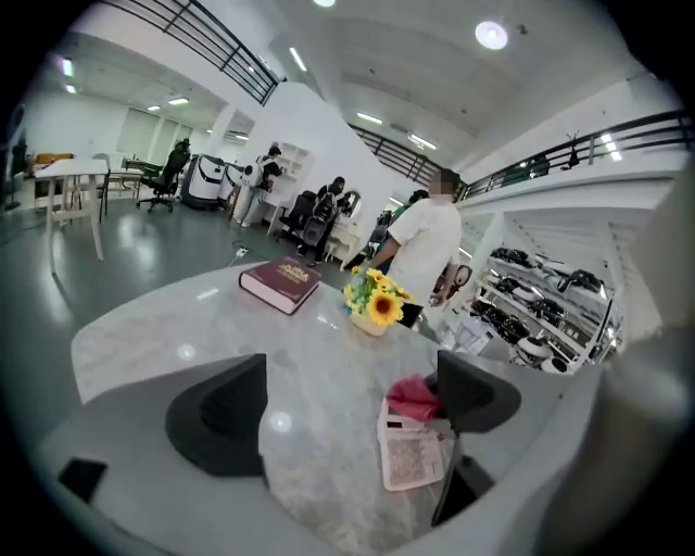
Is the separation between point (x=264, y=216) and the camera under 5500 millimeters? (yes/no) -> Yes
Range to point (x=254, y=400)? -> About 77 millimeters
From where the camera sits, does point (x=286, y=406) lie nearer than point (x=463, y=393)? (yes/no) -> No
Has point (x=323, y=400) got more than 110 millimeters of space between it and the camera? (yes/no) -> Yes
Is point (x=469, y=282) nearer the camera than point (x=438, y=234) is? (yes/no) -> No
